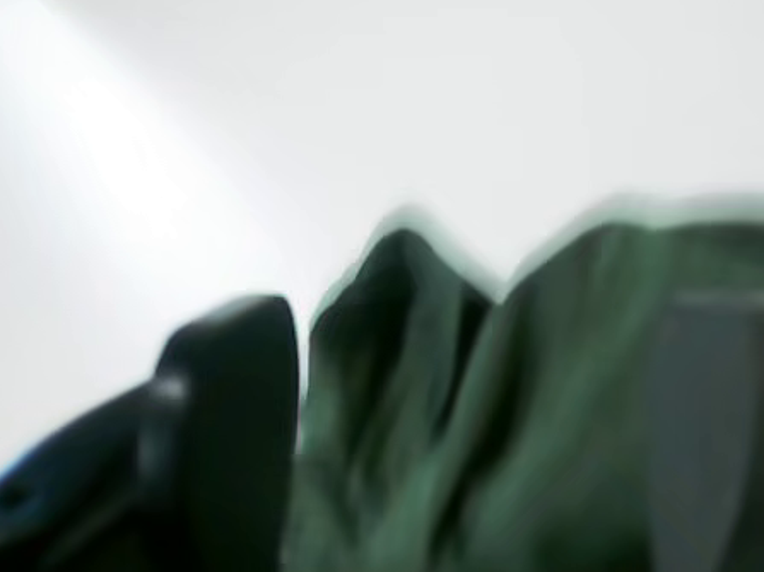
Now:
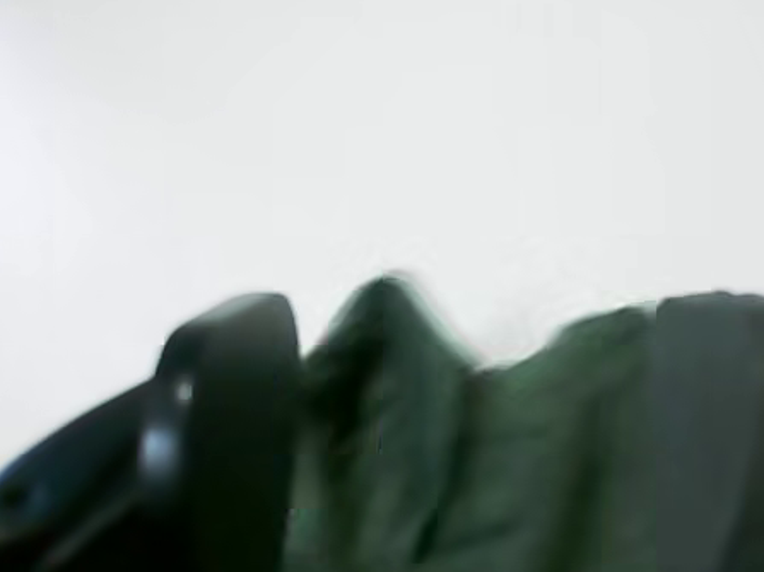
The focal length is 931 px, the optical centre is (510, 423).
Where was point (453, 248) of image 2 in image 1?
[518, 185]
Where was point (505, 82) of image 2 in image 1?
[577, 27]
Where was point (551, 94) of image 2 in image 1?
[620, 29]
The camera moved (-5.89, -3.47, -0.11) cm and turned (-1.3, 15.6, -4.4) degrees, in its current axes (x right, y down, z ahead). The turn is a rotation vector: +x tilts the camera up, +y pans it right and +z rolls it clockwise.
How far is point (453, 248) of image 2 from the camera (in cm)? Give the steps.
In image 1: (518, 185)
Lens distortion: small
Corrected for the turn = (518, 185) rotated by (1.3, -15.6, 4.4) degrees = (278, 145)
Parallax in x = 278 - 453 = -175 px
Pixels from centre = 278 - 510 = -232 px
Depth = (focal length * move right - pixels from centre * move ahead) / parallax = (931 * (-5.89) - (-232) * (-0.11)) / (-175) = (-5483.59 - 25.52) / (-175) = -5509.11 / (-175) = 31.5 cm
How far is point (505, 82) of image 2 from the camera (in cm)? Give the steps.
In image 1: (577, 27)
Lens distortion: small
Corrected for the turn = (577, 27) rotated by (1.3, -15.6, 4.4) degrees = (353, -7)
Parallax in x = 353 - 505 = -152 px
Pixels from centre = 353 - 510 = -157 px
Depth = (focal length * move right - pixels from centre * move ahead) / parallax = (931 * (-5.89) - (-157) * (-0.11)) / (-152) = (-5483.59 - 17.27) / (-152) = -5500.86 / (-152) = 36.2 cm
